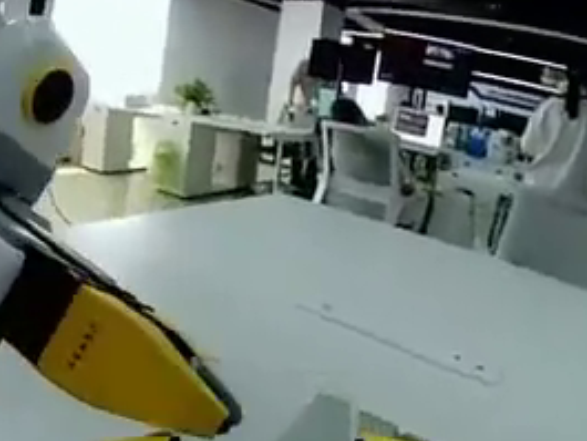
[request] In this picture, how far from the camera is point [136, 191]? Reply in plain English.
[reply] Approximately 4.13 metres.
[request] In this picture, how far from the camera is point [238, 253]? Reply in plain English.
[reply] Approximately 0.83 metres.
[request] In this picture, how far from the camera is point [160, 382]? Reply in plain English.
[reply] Approximately 0.11 metres.
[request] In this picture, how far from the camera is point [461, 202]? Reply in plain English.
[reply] Approximately 2.63 metres.
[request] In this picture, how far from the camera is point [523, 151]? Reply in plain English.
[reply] Approximately 2.31 metres.
